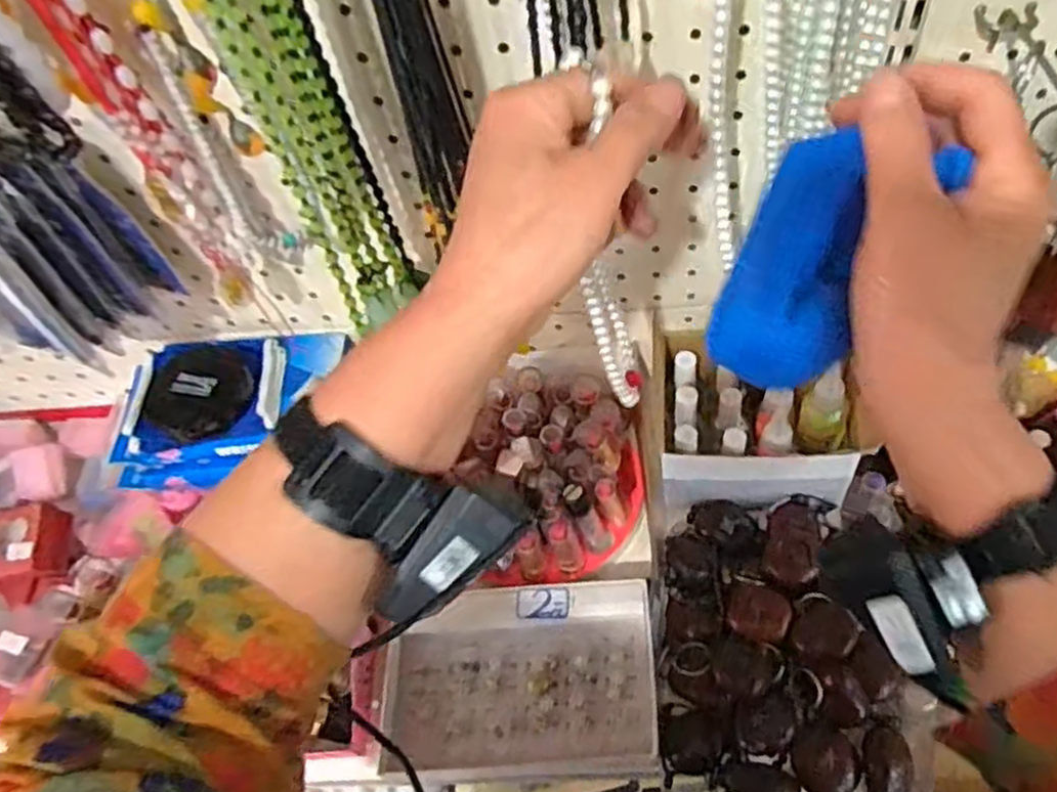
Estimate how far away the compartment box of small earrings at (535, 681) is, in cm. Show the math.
Endpoints: (380, 679), (654, 679)
True size ≈ 19.0 cm
Apparent size = 654 - 380 = 274 px
Focal length ≈ 780 px
Depth = focal length × true size / apparent size = 780 × 19.0 / 274 = 54.1 cm
